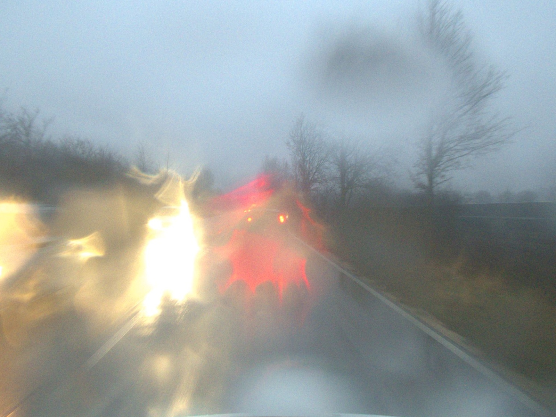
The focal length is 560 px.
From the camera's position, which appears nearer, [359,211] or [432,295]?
[432,295]

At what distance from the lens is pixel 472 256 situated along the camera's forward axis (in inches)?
598

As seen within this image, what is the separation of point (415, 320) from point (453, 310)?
1040 mm

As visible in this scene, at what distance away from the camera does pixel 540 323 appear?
25.9 feet

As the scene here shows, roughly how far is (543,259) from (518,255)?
88cm

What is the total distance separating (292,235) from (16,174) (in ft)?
39.6

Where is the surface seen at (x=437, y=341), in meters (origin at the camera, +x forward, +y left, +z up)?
(6.80, -1.92, -1.52)

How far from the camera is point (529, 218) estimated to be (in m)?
13.5

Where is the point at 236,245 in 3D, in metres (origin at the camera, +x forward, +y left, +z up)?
(19.35, 1.45, -1.20)

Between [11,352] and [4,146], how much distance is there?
20400mm

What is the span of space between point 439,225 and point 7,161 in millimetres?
16832

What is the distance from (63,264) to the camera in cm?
866

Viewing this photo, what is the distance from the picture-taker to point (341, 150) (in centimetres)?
3456

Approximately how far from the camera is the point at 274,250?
63.1 ft

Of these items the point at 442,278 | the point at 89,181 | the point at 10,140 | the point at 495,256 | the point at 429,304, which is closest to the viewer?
the point at 429,304

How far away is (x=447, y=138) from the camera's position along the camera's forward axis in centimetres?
1923

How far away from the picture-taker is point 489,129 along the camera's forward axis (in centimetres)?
1842

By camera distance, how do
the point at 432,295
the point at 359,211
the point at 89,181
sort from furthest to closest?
the point at 89,181
the point at 359,211
the point at 432,295

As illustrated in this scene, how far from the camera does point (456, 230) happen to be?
1880 centimetres

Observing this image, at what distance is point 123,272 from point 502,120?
41.9 feet

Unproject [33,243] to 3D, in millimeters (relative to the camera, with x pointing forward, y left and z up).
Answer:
(7889, 3457, -472)

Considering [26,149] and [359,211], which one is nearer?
[26,149]
